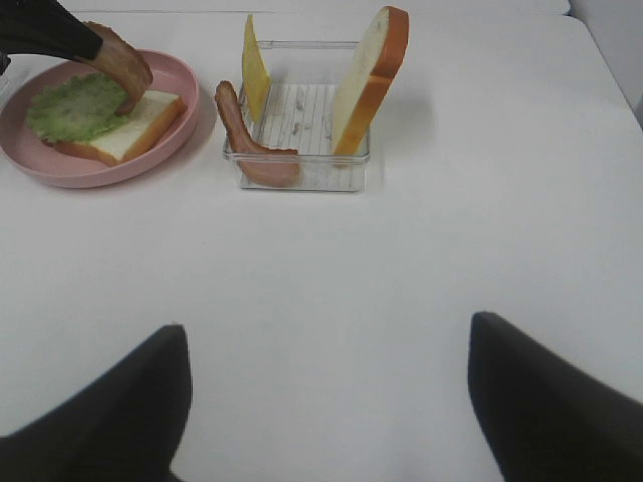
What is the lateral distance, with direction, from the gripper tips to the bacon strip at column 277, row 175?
3.3 cm to the left
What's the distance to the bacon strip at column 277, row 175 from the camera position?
roughly 46.6 cm
